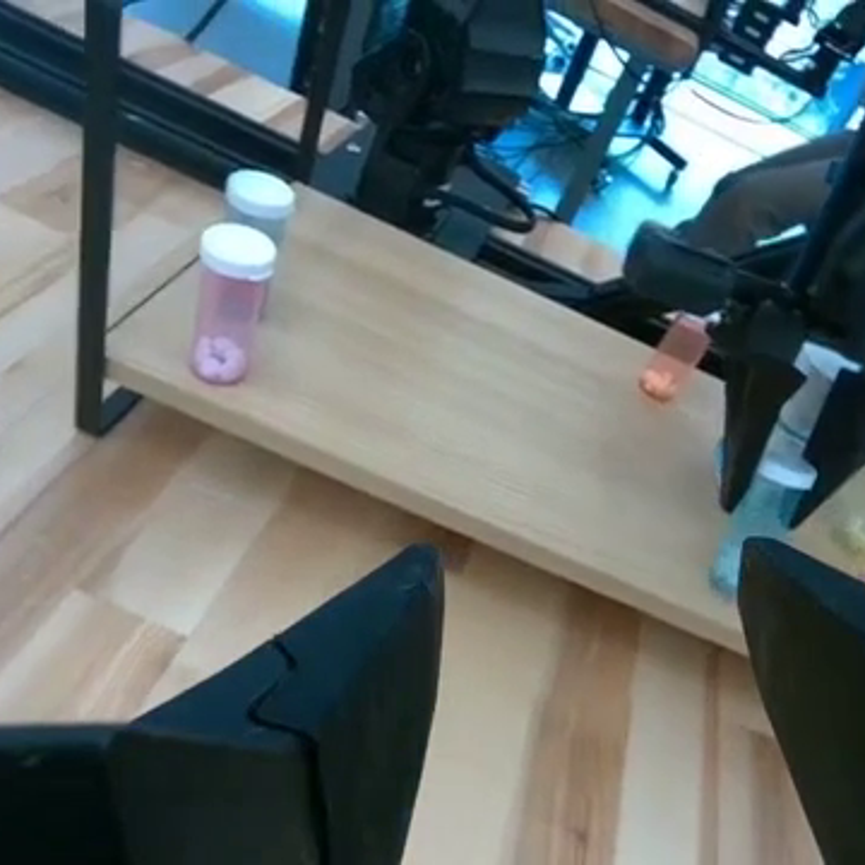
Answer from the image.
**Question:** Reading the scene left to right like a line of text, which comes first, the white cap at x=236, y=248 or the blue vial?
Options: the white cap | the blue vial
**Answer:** the white cap

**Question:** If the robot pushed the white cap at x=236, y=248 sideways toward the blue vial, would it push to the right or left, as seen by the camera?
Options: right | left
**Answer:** right

